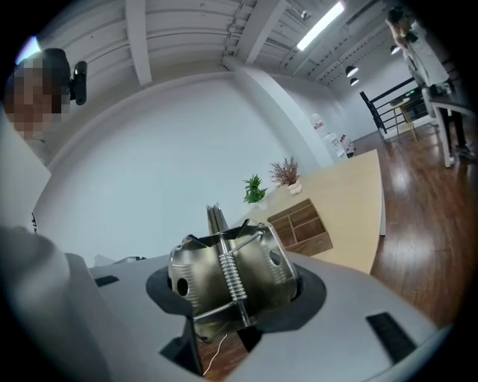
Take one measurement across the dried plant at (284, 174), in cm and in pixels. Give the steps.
True size ≈ 15.4 cm
Endpoints: (283, 163), (286, 185)
Size in pixels = √((286 - 283)² + (185 - 163)²) = 22 px
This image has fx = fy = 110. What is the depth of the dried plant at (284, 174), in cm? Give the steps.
Depth = focal length × true size / size in pixels = 110 × 15.4 / 22 = 77.0 cm
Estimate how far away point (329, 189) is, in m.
0.519
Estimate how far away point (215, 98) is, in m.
1.221
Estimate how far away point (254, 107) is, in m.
1.406
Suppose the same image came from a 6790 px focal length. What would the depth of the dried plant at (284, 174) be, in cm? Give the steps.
Depth = focal length × true size / size in pixels = 6790 × 15.4 / 22 = 4753.0 cm
